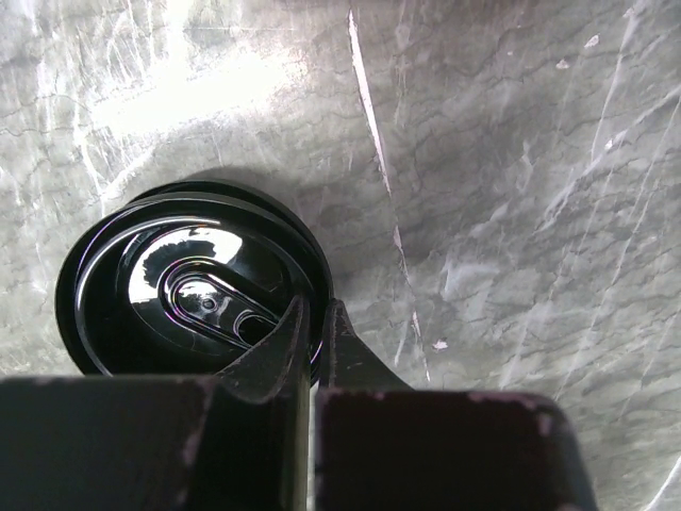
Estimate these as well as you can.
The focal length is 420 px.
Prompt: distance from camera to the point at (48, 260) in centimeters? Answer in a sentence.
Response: Its depth is about 17.7 cm.

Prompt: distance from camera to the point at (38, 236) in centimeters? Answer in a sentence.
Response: Its depth is about 17.3 cm.

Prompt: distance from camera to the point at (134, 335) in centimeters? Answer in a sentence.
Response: Its depth is about 15.8 cm.

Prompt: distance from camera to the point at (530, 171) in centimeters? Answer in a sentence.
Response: Its depth is about 15.9 cm.

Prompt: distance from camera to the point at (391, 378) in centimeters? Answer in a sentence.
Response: Its depth is about 8.0 cm.

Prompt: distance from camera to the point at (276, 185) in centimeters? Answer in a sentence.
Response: Its depth is about 16.3 cm.

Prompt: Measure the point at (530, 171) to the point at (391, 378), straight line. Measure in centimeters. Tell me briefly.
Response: Around 11.6 cm, point to point.

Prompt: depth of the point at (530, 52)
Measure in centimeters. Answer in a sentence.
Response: That's 14.3 cm.

